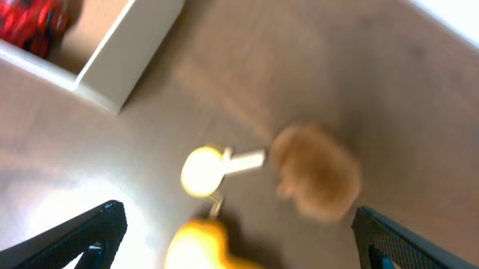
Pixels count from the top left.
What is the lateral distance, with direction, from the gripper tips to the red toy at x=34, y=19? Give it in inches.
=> Left 10 in.
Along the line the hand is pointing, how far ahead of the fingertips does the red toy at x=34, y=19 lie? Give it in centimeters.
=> 25 cm.
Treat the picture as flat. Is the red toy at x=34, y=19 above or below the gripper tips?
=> Above.
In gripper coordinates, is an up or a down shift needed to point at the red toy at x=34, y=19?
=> Up.
